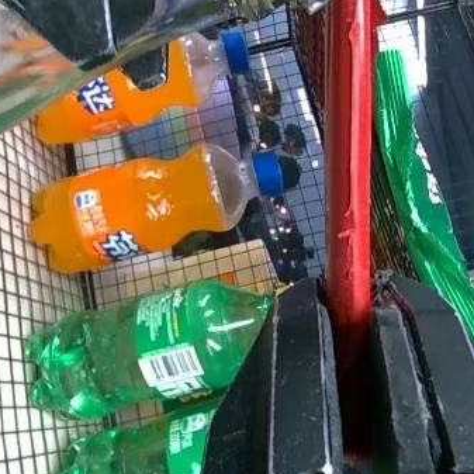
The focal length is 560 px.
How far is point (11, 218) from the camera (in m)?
0.330
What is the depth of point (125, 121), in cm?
38.7
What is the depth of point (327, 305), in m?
0.081
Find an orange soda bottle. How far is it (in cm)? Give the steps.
Pixel: (109, 106)
Edges: (36, 133), (247, 49)
Apparent size = √((247 − 36)² + (133 − 49)²) = 227 px
Real size ≈ 15.8 cm
Depth = focal length × real size ÷ apparent size = 560 × 15.8 ÷ 227 = 39.0 cm
